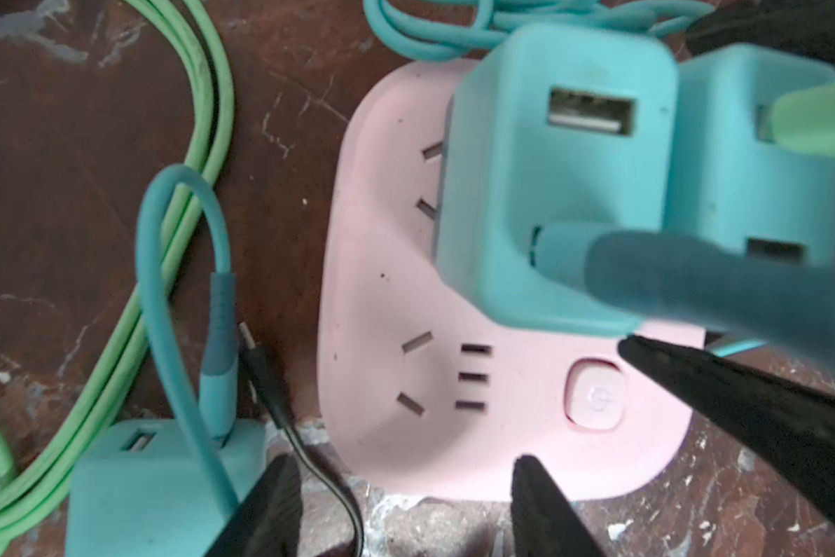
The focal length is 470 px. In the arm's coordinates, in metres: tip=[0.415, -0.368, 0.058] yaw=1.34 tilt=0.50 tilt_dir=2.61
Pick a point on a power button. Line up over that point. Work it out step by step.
Power button: at (595, 384)
Spot straight below the gripper: (392, 450)
Gap right in the picture ≈ 0.049 m
Gap up in the picture ≈ 0.011 m
Picture right, in the arm's axes = (cos(yaw), sin(yaw)) = (cos(1.34), sin(1.34)) = (0.229, 0.973)
Picture up, in the arm's axes = (-sin(yaw), cos(yaw)) = (-0.973, 0.229)
Move = gap right × picture right + gap up × picture up = 0.049 × (0.229, 0.973) + 0.011 × (-0.973, 0.229) = (0.001, 0.050) m
Target = tip + move = (0.415, -0.368) + (0.001, 0.050) = (0.416, -0.318) m
Length of the move = √(0.001² + 0.050²) = 0.050 m
Lined up before moving (within 0.02 m)? 0.050 ≥ 0.02, so no
